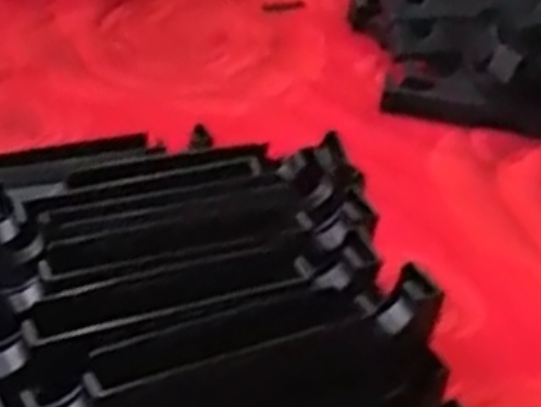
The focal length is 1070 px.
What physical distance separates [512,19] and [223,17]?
28.5 centimetres

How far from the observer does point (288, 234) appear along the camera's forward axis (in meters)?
0.50

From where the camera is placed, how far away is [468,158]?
2.936 feet

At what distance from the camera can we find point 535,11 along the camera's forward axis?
944 mm

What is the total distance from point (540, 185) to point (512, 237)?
0.10 meters

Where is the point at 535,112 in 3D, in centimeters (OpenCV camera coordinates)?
(22.4, -7.7, 93.4)

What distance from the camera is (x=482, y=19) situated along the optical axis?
99.3 centimetres

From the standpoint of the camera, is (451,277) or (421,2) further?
(421,2)

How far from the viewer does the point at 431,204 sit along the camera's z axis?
0.81 meters

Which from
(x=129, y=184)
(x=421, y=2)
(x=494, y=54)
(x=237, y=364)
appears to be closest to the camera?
(x=237, y=364)

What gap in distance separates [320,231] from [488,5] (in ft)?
1.77

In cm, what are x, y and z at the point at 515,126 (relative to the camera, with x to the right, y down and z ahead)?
(20.9, -6.6, 94.2)

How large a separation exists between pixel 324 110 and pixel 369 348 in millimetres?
500

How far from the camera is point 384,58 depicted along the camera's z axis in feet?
3.34

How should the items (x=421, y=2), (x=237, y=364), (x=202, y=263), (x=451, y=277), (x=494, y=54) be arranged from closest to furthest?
(x=237, y=364)
(x=202, y=263)
(x=451, y=277)
(x=494, y=54)
(x=421, y=2)

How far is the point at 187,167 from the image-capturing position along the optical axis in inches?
21.62

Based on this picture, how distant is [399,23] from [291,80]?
0.13 meters

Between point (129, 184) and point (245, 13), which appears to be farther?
point (245, 13)

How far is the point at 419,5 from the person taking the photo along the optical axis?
103.0 centimetres

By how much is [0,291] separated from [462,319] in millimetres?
345

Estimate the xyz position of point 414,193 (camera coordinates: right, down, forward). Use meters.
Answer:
(0.108, -0.007, 0.820)

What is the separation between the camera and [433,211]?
80.2 centimetres

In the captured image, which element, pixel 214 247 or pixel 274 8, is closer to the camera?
pixel 214 247
